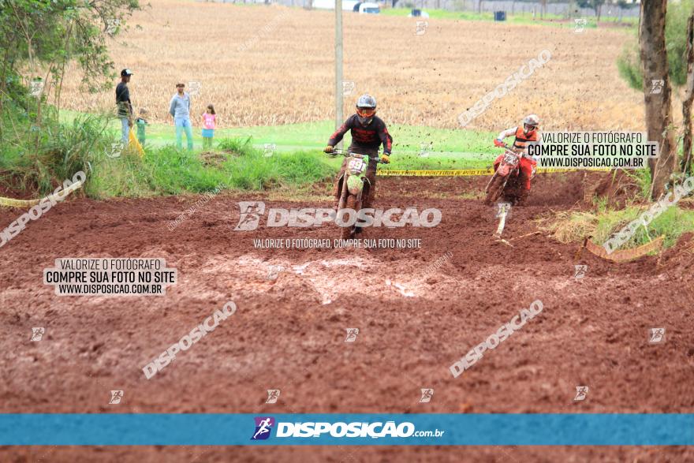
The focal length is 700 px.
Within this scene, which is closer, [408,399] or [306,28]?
[408,399]

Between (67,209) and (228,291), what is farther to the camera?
(67,209)

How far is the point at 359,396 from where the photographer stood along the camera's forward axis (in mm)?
5445

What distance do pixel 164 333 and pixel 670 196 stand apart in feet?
26.9

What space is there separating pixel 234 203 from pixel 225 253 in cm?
440

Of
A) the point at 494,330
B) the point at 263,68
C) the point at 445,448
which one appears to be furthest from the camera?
the point at 263,68

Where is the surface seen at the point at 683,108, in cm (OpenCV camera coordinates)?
(537, -196, 1123)

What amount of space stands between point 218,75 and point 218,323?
2742 cm

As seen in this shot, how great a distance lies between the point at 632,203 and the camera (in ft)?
38.0

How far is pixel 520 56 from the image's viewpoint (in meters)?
37.1

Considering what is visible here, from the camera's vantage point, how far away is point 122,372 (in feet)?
19.7

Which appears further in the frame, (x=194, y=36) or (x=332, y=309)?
(x=194, y=36)

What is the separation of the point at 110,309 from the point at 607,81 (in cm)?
3222

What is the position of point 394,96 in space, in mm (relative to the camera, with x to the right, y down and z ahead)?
(1949, -5510, 28750)

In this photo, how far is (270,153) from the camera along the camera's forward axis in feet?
60.0

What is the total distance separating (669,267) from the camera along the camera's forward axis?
891cm

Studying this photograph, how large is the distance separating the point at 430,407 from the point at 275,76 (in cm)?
2930

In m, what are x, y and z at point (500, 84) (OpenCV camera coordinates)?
(6.89, -6.59, 31.62)

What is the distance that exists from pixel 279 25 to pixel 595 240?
42.4 m

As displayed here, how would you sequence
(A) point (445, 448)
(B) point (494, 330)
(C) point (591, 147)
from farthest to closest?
1. (C) point (591, 147)
2. (B) point (494, 330)
3. (A) point (445, 448)

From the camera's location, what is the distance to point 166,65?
3406 cm

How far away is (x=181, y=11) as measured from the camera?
50.2 m

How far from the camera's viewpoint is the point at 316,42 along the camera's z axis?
140 feet
